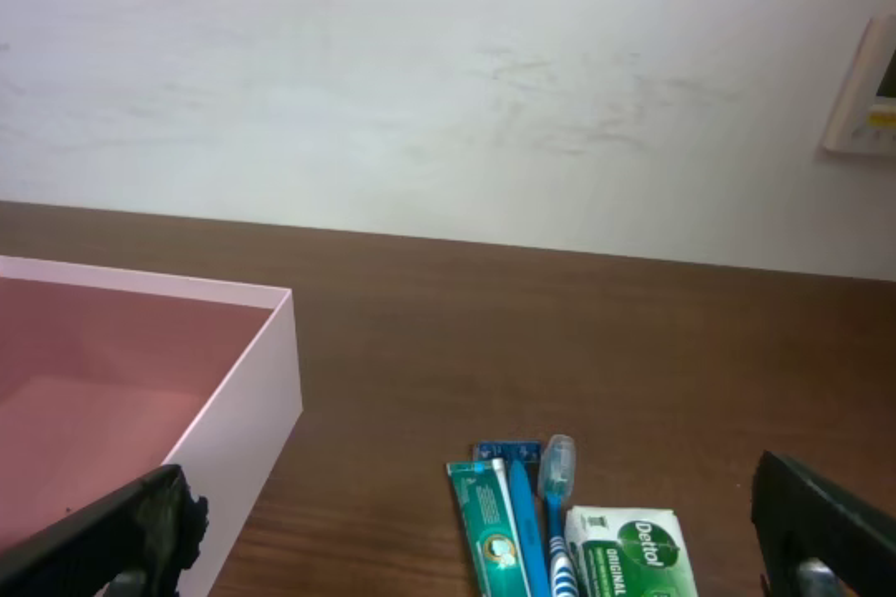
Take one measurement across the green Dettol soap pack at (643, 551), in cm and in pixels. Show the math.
True size: about 5.2 cm
Endpoints: (571, 551), (686, 551)
Size in pixels = 686 - 571 = 115 px
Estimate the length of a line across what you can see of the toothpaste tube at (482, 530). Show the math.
True size: about 2.4 cm
Endpoints: (466, 534), (514, 524)
Size in pixels = sqrt((514 - 466)^2 + (534 - 524)^2) = 49 px
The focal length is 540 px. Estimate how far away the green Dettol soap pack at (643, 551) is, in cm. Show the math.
Distance = focal length * true size / size in pixels = 540 * 5.2 / 115 = 24.4 cm
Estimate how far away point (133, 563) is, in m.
0.08
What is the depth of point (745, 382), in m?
0.43
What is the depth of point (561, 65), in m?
0.54
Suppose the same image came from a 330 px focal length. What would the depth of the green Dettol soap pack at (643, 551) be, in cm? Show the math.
Distance = focal length * true size / size in pixels = 330 * 5.2 / 115 = 14.9 cm
